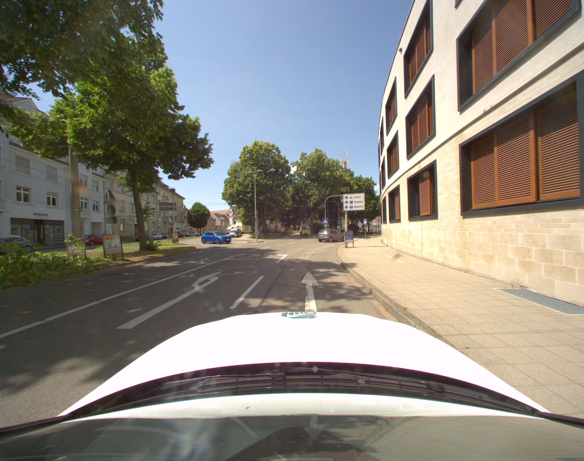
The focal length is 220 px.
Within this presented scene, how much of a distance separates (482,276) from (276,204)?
112 feet

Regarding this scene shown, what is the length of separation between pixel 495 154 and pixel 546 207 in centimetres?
197

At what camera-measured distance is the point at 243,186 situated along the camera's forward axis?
3611cm

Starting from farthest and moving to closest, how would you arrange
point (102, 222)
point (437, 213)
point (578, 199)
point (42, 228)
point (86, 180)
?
1. point (102, 222)
2. point (86, 180)
3. point (42, 228)
4. point (437, 213)
5. point (578, 199)

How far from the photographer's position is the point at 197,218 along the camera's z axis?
77.2m

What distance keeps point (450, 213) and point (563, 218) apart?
329 centimetres

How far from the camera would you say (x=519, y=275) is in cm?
460

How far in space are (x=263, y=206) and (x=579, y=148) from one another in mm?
34376

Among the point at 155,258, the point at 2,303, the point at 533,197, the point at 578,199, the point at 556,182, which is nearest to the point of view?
the point at 578,199

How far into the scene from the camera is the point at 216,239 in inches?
985

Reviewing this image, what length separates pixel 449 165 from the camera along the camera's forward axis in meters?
6.94

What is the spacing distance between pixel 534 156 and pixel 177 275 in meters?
9.99

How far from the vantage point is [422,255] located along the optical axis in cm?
932

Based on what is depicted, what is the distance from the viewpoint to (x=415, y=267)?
745 cm

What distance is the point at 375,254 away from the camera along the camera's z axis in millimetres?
11721

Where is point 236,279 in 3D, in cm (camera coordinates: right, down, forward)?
(-192, 158, 700)

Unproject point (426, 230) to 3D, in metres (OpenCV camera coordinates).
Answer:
(5.27, 0.04, 8.83)

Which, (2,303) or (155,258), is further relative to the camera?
(155,258)

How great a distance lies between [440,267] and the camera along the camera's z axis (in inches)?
286

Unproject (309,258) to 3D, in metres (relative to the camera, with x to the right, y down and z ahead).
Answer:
(0.74, 1.56, 11.72)

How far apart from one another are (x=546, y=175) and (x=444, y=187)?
313 centimetres

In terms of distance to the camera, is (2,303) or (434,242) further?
(434,242)

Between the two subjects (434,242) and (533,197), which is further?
(434,242)
